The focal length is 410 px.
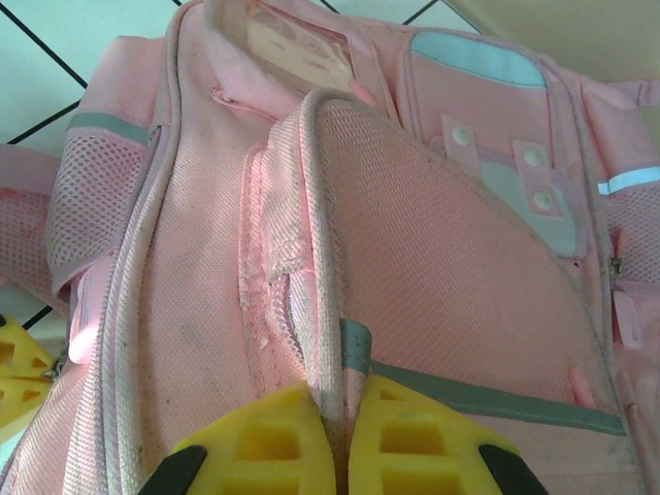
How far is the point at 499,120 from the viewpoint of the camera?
0.268m

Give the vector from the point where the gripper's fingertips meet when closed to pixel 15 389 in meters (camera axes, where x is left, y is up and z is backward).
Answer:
(0.131, -0.022, -0.073)

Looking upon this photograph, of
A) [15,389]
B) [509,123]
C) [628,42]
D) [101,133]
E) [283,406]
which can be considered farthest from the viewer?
[628,42]

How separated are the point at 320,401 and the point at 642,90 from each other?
379 millimetres

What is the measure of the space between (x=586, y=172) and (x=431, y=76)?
0.124m

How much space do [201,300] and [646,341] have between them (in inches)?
10.57

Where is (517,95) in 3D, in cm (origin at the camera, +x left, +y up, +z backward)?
(-13.1, 10.9, -28.3)

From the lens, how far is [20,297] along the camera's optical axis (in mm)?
230

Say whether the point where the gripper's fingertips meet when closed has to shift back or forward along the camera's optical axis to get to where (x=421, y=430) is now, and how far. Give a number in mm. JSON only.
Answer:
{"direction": "back", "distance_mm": 23}

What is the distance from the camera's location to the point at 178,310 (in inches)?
4.71

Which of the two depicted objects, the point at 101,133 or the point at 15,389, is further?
the point at 101,133

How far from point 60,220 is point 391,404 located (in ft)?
0.621

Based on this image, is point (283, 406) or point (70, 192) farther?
point (70, 192)

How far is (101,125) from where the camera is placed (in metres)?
0.207

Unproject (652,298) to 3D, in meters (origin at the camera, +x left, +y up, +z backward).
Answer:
(-0.206, -0.030, -0.257)

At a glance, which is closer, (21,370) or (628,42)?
(21,370)

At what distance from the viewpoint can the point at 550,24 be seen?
1.191 ft

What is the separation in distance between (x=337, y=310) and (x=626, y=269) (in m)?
0.263

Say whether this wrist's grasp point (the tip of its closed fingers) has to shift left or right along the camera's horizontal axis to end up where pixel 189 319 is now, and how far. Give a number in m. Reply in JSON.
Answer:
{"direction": "left", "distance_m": 0.043}

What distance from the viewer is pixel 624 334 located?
9.77 inches

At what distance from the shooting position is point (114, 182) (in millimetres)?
204

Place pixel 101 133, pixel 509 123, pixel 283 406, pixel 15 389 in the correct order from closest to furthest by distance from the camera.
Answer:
pixel 283 406
pixel 15 389
pixel 101 133
pixel 509 123

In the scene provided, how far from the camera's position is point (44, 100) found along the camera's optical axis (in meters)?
0.269

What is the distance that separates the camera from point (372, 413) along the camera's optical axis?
0.240 feet

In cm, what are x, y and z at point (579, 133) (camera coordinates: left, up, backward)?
(-17.3, 8.2, -28.1)

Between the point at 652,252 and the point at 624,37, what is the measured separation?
0.637 ft

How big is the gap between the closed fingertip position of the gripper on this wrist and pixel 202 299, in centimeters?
5.5
